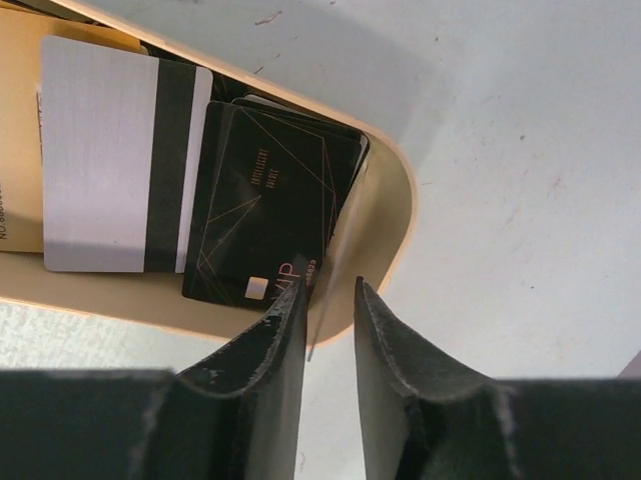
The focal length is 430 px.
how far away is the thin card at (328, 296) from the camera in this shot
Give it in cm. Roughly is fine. ~20 cm
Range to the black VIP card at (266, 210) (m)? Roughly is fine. ~0.18 m
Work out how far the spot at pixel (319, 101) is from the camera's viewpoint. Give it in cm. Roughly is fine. ~19 cm
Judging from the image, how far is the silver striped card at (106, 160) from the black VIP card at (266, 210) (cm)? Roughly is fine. ~6 cm
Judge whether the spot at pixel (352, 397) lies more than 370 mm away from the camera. no
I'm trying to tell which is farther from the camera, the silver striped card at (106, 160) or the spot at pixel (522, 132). the spot at pixel (522, 132)
